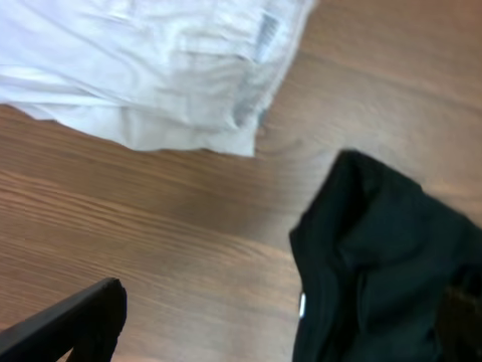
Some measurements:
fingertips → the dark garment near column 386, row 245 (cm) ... 29.4
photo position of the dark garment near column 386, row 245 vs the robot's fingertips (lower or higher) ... higher
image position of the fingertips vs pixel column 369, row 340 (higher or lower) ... higher
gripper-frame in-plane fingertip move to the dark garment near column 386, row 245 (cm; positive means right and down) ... [11.4, 15.2]
